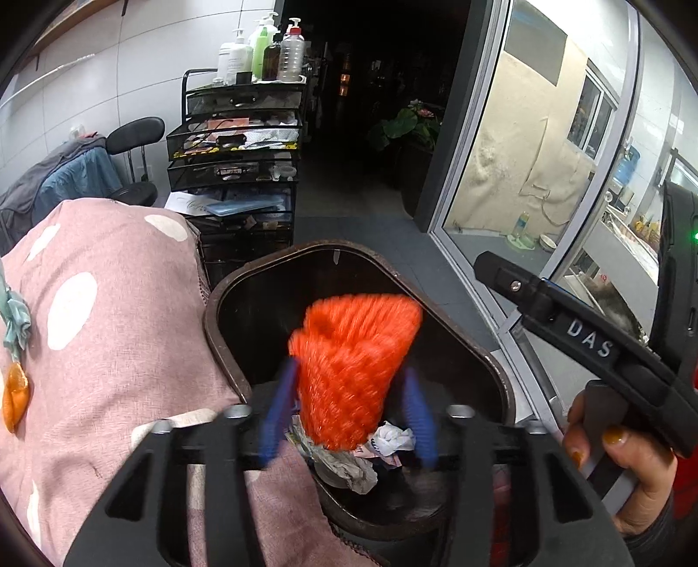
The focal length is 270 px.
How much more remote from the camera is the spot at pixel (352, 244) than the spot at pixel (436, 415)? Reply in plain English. Taking the spot at pixel (436, 415) as the reference, the spot at pixel (352, 244) is farther away by 0.250 metres.
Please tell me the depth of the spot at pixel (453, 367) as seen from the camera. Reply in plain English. The distance between the lens and the spot at pixel (453, 367) is 0.277 metres.
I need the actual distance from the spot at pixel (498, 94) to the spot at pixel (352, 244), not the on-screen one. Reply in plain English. Between the spot at pixel (498, 94) and the spot at pixel (352, 244), the distance is 1.440 metres.
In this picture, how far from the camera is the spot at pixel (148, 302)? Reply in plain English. The estimated depth of the spot at pixel (148, 302) from the camera is 0.166 metres.
